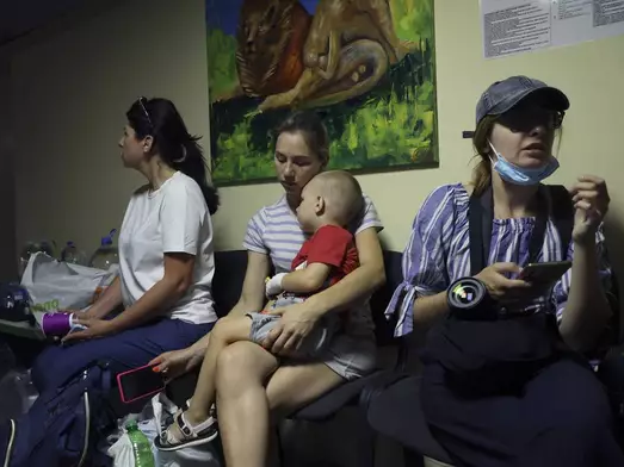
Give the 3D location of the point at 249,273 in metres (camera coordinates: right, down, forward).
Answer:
(-0.20, 0.13, 1.96)

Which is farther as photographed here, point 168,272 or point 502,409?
point 168,272

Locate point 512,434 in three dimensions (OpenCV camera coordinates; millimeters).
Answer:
(360, 361, 1140)

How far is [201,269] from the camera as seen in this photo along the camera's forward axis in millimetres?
2133

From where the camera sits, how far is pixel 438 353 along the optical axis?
50.7 inches

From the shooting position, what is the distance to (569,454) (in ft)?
3.55

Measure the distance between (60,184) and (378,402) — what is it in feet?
8.73

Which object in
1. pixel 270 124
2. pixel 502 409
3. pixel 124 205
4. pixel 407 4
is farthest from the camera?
pixel 124 205

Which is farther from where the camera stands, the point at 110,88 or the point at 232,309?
the point at 110,88

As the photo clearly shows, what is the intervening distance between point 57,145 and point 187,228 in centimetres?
185

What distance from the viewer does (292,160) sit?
1.82 m

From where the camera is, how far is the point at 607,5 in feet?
5.41

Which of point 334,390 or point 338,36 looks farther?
point 338,36

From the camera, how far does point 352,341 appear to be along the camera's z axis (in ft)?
5.54

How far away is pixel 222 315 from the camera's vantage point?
2.26 m

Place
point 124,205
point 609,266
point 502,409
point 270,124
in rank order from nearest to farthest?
1. point 502,409
2. point 609,266
3. point 270,124
4. point 124,205

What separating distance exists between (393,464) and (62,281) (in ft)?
5.30

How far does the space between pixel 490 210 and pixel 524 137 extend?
20cm

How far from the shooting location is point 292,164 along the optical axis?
6.00ft

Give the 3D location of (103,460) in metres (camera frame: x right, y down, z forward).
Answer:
(-0.61, 0.66, 1.80)

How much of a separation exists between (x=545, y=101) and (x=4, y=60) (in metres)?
3.62

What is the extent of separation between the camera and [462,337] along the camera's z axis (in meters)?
1.26

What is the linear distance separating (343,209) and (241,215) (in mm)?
874
